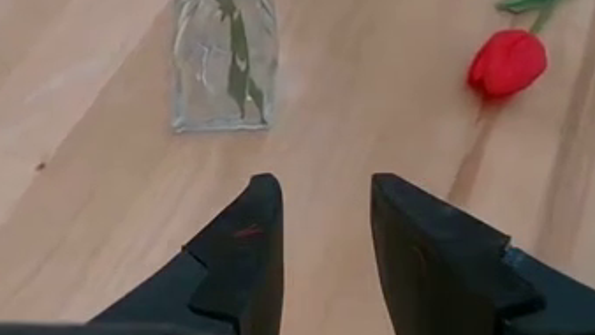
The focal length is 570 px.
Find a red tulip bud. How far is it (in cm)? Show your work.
Position in the image: (509, 62)
Edge pixels: (486, 44), (527, 85)
Span in pixels = √((527 − 486)² + (85 − 44)²) = 58 px
Actual span ≈ 3.2 cm
Distance from the camera = focal length × actual span / span in pixels = 570 × 3.2 / 58 = 31.4 cm
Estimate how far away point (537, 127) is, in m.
0.332
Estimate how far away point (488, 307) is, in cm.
6.0
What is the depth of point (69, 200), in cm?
27.8
